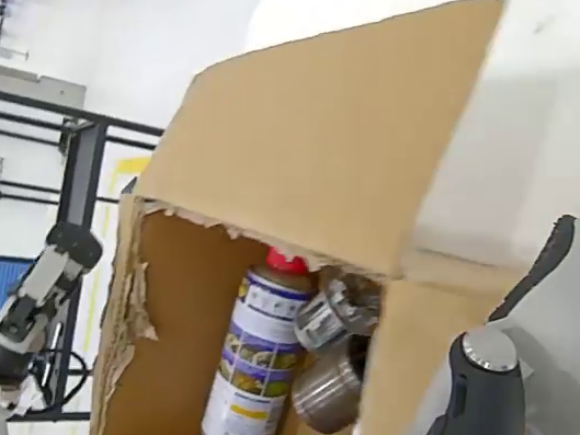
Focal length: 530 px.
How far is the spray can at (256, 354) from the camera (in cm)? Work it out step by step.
Real size ≈ 6.0 cm
Endpoints: (223, 345), (297, 366)
Size in pixels = √((297 − 223)² + (366 − 345)²) = 77 px
Depth = focal length × real size ÷ size in pixels = 530 × 6.0 ÷ 77 = 41.3 cm
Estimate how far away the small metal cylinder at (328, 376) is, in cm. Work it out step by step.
Real size ≈ 6.2 cm
Endpoints: (320, 432), (333, 346)
Size in pixels = √((333 − 320)² + (432 − 346)²) = 87 px
Depth = focal length × real size ÷ size in pixels = 530 × 6.2 ÷ 87 = 37.8 cm
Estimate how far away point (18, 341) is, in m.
0.461
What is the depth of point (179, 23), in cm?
302.8
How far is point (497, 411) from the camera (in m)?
0.071
